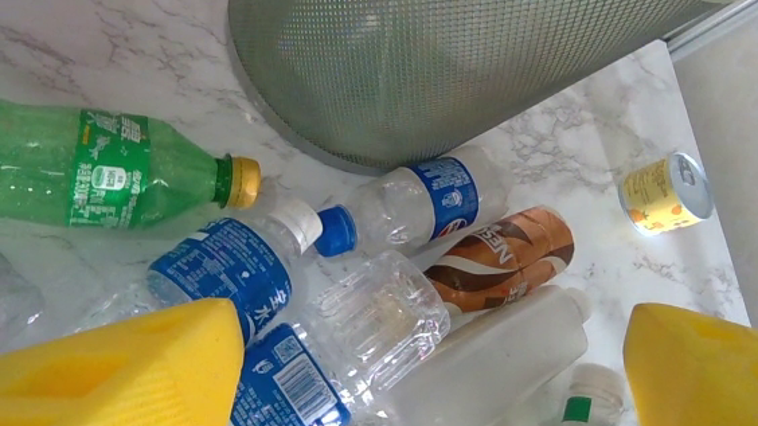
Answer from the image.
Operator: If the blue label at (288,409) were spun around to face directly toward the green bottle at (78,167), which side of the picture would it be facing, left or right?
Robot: left
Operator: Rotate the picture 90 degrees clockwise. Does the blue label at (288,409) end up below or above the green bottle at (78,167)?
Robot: below
